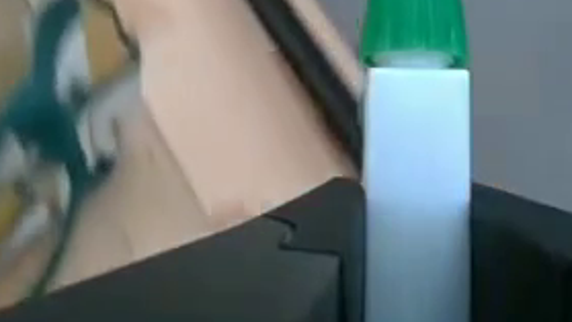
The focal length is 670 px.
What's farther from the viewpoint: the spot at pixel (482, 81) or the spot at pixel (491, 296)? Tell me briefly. The spot at pixel (482, 81), I'd say.
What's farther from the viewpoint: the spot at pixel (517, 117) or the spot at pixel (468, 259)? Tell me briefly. The spot at pixel (517, 117), I'd say.
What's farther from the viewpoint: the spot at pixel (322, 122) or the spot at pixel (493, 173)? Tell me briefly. The spot at pixel (493, 173), I'd say.
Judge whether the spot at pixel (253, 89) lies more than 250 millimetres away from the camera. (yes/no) yes
